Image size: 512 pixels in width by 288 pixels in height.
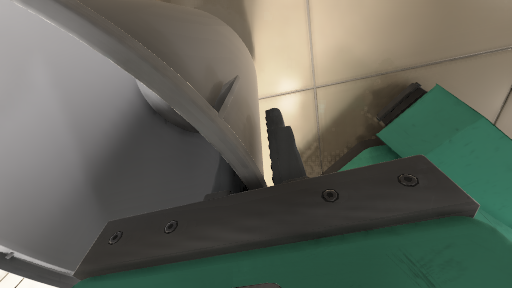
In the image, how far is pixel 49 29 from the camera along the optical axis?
18.0cm

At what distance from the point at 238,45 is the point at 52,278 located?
0.316 meters

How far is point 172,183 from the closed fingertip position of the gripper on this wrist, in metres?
0.218

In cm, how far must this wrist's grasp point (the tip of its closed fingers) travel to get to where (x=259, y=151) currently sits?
2.2

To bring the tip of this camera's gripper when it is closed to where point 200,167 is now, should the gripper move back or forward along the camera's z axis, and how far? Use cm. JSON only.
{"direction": "forward", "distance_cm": 18.0}

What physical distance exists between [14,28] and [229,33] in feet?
0.597

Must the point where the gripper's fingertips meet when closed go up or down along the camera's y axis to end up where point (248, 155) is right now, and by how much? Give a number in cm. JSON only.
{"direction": "down", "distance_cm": 2.0}

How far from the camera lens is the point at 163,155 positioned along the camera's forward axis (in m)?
0.340

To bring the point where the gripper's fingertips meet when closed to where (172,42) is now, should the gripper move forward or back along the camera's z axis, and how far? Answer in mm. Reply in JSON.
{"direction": "back", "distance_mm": 51}

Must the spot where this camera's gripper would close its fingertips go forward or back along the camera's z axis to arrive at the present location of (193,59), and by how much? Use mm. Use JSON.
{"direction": "back", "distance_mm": 46}

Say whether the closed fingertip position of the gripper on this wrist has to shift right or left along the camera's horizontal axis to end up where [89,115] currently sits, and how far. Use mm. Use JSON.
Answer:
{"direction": "left", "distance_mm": 225}

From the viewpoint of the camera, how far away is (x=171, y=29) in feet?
0.374

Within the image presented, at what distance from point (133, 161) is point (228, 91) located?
0.278m

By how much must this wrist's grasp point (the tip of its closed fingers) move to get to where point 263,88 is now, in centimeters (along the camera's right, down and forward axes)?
(1.3, -9.4, 24.6)

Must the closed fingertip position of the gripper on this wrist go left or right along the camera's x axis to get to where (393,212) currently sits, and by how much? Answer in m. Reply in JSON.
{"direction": "right", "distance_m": 0.031}

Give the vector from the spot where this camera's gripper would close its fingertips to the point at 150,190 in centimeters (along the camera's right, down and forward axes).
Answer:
(-15.6, 8.2, 14.3)

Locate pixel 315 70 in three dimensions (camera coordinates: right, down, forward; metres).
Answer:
(0.109, -0.134, 0.370)

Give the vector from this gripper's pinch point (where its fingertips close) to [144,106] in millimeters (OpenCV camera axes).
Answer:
(-198, -51, 205)

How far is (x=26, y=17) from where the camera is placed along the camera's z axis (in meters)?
0.154

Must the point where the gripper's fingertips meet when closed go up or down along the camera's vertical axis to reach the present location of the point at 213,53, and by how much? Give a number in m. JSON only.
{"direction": "up", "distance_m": 0.048}
